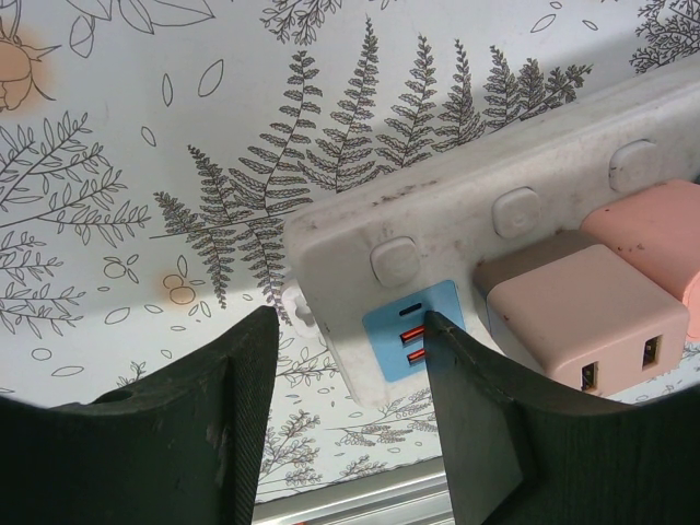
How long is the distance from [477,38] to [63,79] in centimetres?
12.7

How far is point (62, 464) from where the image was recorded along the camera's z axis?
0.046 meters

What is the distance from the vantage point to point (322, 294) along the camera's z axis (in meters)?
0.133

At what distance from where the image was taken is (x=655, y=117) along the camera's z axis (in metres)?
0.132

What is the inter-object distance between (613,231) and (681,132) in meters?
0.042

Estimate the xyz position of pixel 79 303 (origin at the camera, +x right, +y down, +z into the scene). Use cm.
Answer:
(-9.5, 1.4, 15.2)

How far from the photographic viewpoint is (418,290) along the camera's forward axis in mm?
140

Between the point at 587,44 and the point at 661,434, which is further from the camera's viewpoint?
the point at 587,44

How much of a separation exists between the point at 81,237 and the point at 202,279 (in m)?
0.042

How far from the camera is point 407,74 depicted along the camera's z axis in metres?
0.140

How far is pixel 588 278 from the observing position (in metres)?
0.118

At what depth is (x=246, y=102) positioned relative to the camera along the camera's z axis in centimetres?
13.4

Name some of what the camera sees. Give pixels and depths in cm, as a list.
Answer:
- pink plug (580,317): 10.9 cm
- blue USB panel (409,325): 14.6 cm

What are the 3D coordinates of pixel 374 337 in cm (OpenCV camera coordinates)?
(1.0, 2.5, 14.5)

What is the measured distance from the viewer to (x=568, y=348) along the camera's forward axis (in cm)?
10.5

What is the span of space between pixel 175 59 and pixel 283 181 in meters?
0.048

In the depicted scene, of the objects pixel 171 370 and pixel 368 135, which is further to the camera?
pixel 368 135

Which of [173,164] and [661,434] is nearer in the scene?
[661,434]
